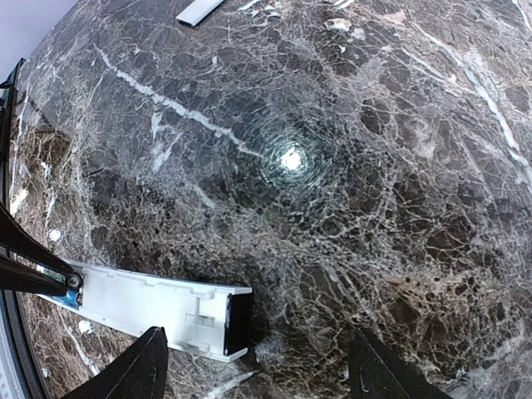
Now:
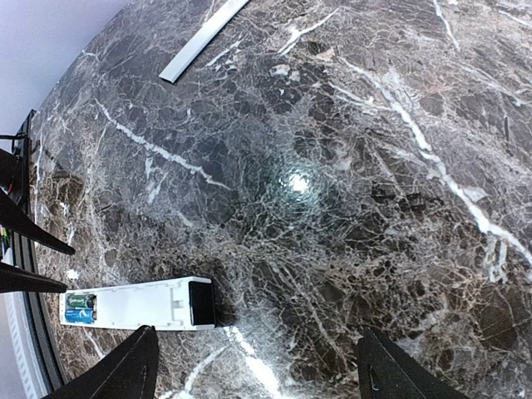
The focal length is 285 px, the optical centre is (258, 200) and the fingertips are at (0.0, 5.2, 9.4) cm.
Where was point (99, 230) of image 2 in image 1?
[85, 200]
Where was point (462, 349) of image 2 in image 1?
[529, 380]
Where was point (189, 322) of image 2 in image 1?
[220, 350]
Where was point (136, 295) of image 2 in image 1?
[142, 291]
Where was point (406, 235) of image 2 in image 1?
[493, 248]
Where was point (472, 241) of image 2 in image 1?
out of view
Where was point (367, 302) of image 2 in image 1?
[444, 326]
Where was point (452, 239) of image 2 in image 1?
out of view
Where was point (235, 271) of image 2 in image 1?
[276, 275]
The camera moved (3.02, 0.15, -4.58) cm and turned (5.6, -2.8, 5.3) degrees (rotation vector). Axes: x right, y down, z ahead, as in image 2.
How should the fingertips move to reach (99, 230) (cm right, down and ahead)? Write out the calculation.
Match in image 1: (85, 200)
Lens distortion: too large to triangulate
Depth ≈ 22.8 cm
Right of the camera ≈ -14.2 cm
Down from the camera ≈ 2.7 cm
From the fingertips = (right, down, depth) − fingertips = (-14.2, 2.7, 22.8) − (0.0, 5.2, 9.4) = (-14.2, -2.5, 13.4) cm
Is that point where the fingertips would close? no
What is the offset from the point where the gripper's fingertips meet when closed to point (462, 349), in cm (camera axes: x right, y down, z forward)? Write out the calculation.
Match in image 1: (529, 380)
Lens distortion: too large to triangulate
Depth ≈ 9.8 cm
Right of the camera ≈ 9.7 cm
Down from the camera ≈ 7.1 cm
From the fingertips = (right, down, depth) − fingertips = (9.7, 7.1, 9.8) − (0.0, 5.2, 9.4) = (9.7, 1.9, 0.4) cm
Is that point where the fingertips would close? no
